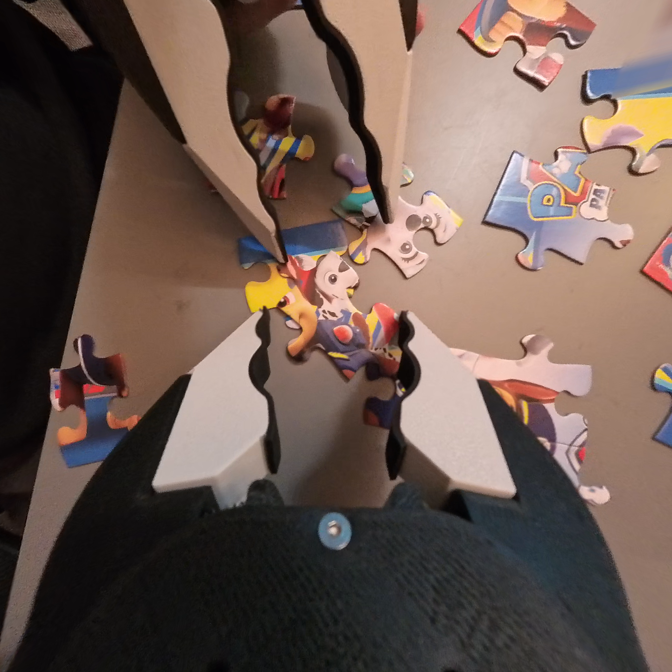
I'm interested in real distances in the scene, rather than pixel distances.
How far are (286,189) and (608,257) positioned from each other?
7.10 inches

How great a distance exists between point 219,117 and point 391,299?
108 millimetres

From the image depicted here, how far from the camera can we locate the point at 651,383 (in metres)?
0.150

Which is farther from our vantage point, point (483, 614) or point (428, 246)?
point (428, 246)

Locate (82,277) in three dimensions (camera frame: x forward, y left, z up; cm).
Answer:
(16.4, 14.8, 3.4)

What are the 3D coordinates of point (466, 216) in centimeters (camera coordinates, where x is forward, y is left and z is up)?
(15.6, -7.2, 6.6)

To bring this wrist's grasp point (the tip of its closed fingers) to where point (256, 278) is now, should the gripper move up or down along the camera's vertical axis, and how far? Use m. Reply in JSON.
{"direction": "up", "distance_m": 0.018}

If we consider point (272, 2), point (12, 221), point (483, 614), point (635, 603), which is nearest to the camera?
point (483, 614)

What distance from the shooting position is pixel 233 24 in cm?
12.7

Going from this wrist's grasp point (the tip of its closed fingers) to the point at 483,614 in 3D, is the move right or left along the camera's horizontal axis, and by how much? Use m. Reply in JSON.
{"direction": "right", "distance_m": 0.021}

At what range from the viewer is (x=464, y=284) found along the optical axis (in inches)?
6.14

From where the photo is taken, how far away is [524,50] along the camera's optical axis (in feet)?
0.510

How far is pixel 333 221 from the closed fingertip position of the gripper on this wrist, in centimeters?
5.1

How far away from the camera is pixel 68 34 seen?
32.9 cm

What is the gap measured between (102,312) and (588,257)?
0.274 metres

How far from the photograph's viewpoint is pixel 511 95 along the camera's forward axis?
0.156 m

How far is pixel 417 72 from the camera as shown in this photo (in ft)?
0.518

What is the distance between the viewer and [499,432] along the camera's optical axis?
7.2 centimetres

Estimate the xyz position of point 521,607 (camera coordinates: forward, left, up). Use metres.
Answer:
(0.042, -0.027, -0.040)

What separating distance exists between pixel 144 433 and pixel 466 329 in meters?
0.149

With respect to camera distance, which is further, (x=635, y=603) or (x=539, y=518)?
(x=635, y=603)

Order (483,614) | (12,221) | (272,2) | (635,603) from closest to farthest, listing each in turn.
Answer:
1. (483,614)
2. (272,2)
3. (635,603)
4. (12,221)

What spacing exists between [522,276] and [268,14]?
17.6 cm

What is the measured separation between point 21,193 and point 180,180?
0.324 feet

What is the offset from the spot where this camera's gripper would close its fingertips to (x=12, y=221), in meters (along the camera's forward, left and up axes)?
(0.015, 0.192, 0.054)

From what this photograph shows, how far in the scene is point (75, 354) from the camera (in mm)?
164

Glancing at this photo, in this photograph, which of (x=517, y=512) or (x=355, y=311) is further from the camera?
(x=355, y=311)
